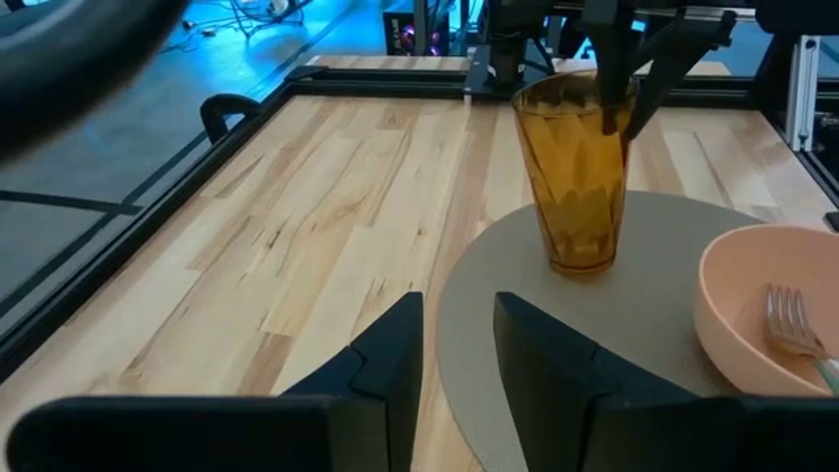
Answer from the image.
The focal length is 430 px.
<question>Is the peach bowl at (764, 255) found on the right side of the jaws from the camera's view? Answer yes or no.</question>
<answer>yes</answer>
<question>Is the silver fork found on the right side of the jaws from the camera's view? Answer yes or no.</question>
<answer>yes</answer>
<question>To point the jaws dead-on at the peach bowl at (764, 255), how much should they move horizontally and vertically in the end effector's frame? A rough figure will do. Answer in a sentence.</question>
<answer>The sideways and vertical offset from the gripper's axis to the peach bowl at (764, 255) is 252 mm right and 65 mm down.</answer>
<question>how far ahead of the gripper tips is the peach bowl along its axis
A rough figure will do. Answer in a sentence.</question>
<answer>Ignoring sideways offset, the peach bowl is ahead of the fingertips along the approach axis by 204 mm.</answer>
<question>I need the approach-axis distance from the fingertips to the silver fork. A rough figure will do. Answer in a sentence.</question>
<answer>The remaining forward travel before the fingers are even with the silver fork is 162 mm.</answer>
